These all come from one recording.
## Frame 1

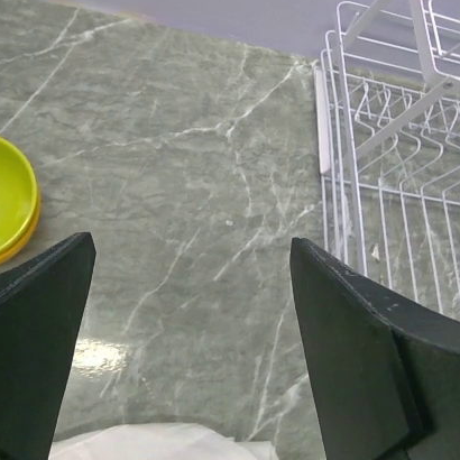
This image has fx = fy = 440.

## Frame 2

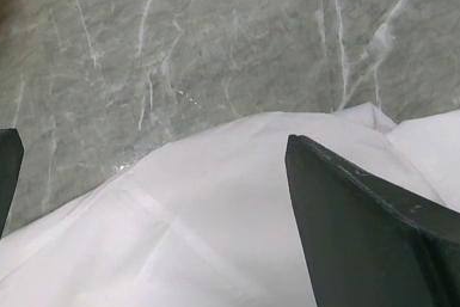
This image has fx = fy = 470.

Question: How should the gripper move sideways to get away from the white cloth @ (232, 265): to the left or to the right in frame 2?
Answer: left

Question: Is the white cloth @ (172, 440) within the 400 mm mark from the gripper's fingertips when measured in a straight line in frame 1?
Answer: yes

